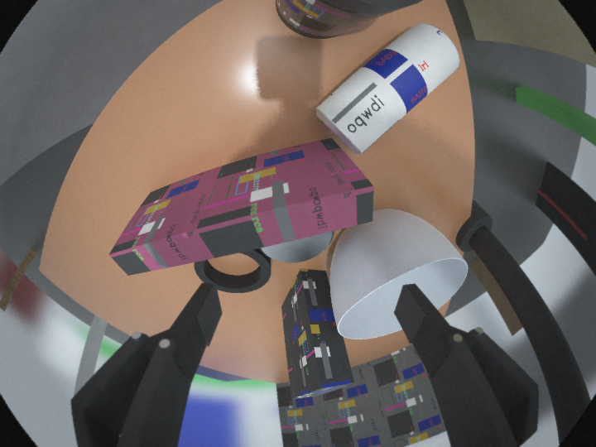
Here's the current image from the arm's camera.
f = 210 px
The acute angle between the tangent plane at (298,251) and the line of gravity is 90°.
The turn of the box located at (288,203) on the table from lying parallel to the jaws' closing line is 13°.
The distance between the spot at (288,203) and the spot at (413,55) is 14.2 centimetres.
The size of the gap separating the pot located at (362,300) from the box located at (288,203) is 6.1 centimetres.
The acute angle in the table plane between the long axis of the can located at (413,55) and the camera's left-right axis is 46°.
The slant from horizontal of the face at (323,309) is 90°.
